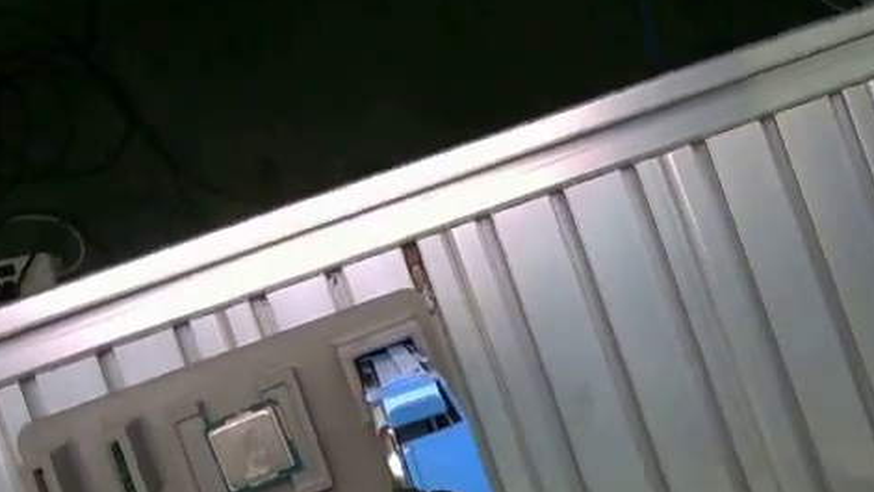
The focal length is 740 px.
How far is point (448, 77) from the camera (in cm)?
122.3
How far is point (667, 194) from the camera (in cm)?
37.8
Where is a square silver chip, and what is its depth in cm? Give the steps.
Location: (251, 446)
Opposite edges: (238, 414), (265, 483)
Span in pixels = √((265 − 238)² + (483 − 414)²) = 74 px
True span ≈ 3.5 cm
Depth = focal length × true span / span in pixels = 740 × 3.5 / 74 = 35.0 cm
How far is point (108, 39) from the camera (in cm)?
119.1
